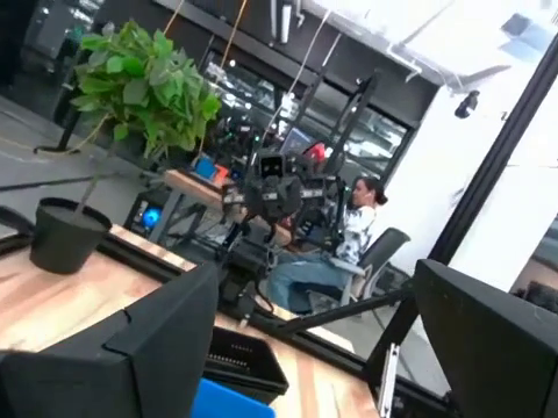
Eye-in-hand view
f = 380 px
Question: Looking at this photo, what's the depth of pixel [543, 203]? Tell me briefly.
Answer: The depth at pixel [543, 203] is 4.11 m.

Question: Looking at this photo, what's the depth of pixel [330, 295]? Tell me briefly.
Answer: The depth at pixel [330, 295] is 2.48 m.

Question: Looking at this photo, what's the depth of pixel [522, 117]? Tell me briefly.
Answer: The depth at pixel [522, 117] is 0.78 m.

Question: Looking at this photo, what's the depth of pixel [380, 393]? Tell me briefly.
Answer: The depth at pixel [380, 393] is 0.74 m.

